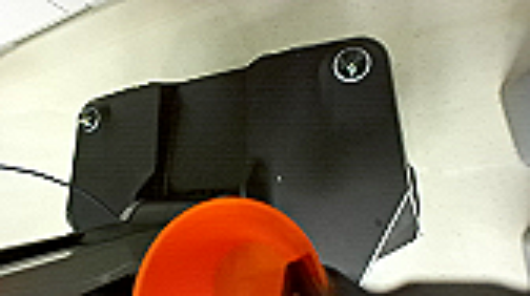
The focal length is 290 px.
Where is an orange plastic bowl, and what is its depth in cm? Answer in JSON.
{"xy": [222, 250], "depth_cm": 16.4}
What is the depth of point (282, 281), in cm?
13.5
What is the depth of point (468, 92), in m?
0.614
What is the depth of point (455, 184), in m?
0.605
